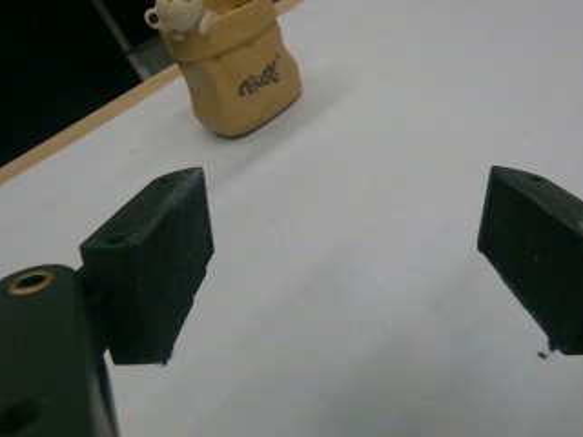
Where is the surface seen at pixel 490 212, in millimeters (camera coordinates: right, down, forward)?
(55, -2, 104)

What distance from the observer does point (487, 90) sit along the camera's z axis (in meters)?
0.24

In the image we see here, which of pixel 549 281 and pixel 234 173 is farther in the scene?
pixel 234 173

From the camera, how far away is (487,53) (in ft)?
0.87

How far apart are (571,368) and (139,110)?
0.39 metres

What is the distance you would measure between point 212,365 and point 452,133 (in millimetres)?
178

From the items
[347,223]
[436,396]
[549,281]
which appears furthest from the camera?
[347,223]

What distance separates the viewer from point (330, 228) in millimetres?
207

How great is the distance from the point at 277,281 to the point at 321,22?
0.30m

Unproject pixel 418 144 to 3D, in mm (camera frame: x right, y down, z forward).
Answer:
(75, -43, 227)

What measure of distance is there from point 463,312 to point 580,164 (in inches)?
3.89

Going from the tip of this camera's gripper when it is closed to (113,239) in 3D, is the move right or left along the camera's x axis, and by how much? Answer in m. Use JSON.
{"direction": "left", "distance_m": 0.048}

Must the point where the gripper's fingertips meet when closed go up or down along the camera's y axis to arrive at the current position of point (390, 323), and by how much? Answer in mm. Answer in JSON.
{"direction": "down", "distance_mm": 48}

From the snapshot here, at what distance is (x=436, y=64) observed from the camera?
0.909 ft

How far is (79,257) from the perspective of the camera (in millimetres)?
262

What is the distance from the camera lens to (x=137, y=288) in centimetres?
7.8

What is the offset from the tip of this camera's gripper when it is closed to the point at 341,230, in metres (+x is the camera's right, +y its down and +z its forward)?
(0.012, 0.011, 0.097)

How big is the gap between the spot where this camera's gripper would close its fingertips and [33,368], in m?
0.07

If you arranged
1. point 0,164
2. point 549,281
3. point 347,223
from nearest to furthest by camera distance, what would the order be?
1. point 549,281
2. point 347,223
3. point 0,164

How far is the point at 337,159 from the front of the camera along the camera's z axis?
243 mm

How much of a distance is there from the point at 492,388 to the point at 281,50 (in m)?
0.24

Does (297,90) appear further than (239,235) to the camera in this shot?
Yes

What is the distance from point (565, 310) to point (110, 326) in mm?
92

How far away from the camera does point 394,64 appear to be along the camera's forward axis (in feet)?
0.97

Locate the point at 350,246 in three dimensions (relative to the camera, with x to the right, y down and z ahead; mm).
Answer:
(30, 14, 195)

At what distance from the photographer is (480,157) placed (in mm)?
204

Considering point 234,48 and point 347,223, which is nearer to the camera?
point 347,223
